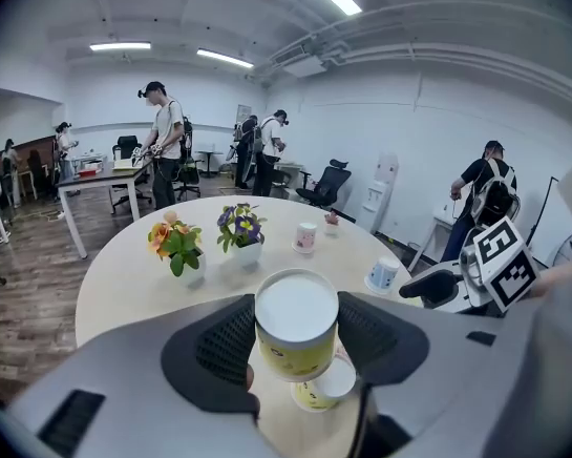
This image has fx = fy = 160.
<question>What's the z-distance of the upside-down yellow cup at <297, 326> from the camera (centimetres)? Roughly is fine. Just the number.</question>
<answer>8</answer>
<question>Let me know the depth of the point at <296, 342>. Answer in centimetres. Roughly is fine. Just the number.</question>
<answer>8</answer>
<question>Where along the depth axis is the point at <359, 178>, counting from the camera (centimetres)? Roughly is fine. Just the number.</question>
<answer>244</answer>
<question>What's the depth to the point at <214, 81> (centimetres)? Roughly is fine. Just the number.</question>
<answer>311</answer>
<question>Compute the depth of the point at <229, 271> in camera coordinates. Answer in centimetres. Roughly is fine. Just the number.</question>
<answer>38</answer>
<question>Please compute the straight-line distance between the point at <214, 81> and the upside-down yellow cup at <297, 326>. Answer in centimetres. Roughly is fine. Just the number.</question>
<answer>545</answer>
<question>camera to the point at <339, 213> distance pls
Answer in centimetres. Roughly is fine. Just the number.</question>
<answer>288</answer>
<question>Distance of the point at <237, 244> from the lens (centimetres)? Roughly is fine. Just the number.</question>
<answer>37</answer>
